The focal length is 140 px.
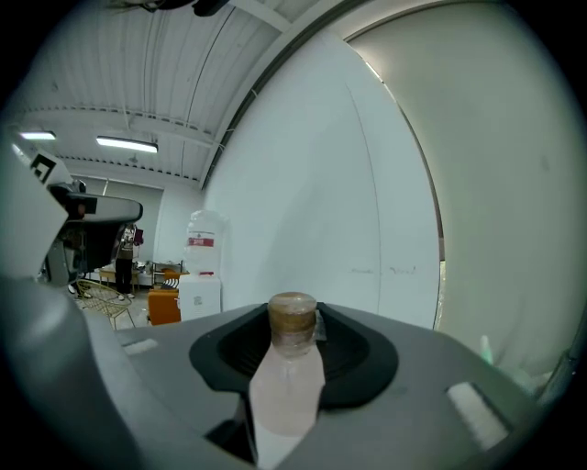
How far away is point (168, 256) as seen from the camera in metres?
2.76

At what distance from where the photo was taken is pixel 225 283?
87.1cm

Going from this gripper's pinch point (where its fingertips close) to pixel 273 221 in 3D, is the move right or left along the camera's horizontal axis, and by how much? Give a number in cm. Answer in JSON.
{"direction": "left", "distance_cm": 6.8}

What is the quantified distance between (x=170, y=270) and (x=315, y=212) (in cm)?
388.5

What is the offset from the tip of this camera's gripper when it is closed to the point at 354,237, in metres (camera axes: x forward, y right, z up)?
(0.158, 0.126, 0.048)

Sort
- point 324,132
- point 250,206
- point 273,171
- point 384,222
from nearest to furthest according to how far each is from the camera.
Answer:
point 384,222 < point 324,132 < point 273,171 < point 250,206

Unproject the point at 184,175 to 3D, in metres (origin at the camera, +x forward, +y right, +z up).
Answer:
(3.039, -2.998, 1.615)

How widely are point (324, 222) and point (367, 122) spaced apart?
0.27 m

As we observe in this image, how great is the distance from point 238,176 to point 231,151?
2.455 feet

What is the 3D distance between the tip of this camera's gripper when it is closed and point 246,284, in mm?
580

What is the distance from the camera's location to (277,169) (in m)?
0.52

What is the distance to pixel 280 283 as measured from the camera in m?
0.42

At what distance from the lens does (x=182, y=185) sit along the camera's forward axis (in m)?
3.17

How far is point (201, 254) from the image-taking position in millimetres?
877

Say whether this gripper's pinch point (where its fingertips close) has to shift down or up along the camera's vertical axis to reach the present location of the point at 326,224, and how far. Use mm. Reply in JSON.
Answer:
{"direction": "up", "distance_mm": 78}

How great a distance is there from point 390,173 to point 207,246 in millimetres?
1077

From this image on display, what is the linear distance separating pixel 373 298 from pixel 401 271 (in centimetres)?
7.0

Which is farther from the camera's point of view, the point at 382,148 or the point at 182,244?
the point at 182,244

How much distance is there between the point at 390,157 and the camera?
21.8 cm

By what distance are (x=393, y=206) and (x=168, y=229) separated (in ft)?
14.21

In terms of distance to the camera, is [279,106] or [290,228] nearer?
[290,228]

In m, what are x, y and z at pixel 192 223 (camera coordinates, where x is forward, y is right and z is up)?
(0.876, -0.747, 0.083)

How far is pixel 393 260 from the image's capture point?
0.21 m

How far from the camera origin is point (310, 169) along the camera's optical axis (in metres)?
0.38

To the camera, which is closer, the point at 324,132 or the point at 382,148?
the point at 382,148

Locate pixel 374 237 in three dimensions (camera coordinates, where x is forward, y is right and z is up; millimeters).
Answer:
(235, 147, -4)

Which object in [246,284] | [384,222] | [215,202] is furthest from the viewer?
[215,202]
